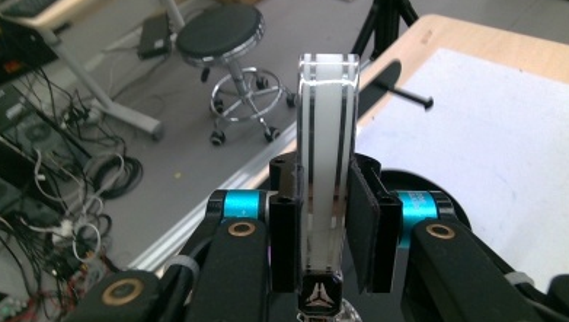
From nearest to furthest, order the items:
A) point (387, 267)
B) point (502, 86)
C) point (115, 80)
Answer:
point (387, 267), point (502, 86), point (115, 80)

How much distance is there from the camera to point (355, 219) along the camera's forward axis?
0.292 feet

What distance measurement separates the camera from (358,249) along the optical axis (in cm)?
8.7

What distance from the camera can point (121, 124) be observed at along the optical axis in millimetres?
1599

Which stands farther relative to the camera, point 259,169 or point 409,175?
point 259,169

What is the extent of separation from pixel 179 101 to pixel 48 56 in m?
1.252

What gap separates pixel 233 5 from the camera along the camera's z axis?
1147mm

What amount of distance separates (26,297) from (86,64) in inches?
58.12

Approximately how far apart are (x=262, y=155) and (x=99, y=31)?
1.648m

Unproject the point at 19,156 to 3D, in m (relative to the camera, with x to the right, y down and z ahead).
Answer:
(-1.088, -0.018, 1.313)

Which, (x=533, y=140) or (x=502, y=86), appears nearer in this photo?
(x=533, y=140)

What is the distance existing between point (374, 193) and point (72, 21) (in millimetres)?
2644

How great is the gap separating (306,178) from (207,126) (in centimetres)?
142.6

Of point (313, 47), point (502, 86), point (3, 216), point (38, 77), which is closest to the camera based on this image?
point (502, 86)

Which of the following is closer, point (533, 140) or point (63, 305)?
point (533, 140)

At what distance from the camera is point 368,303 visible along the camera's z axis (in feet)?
1.028

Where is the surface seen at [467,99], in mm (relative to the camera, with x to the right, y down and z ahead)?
(263, -88, 446)

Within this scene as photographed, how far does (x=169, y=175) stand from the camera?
1.335 metres

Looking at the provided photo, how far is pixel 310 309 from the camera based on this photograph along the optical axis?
0.112 meters

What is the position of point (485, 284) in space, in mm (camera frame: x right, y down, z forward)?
(35, 22, 54)

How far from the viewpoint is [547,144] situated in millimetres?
380

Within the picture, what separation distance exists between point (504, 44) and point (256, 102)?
40.74 inches

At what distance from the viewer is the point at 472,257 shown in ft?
0.199
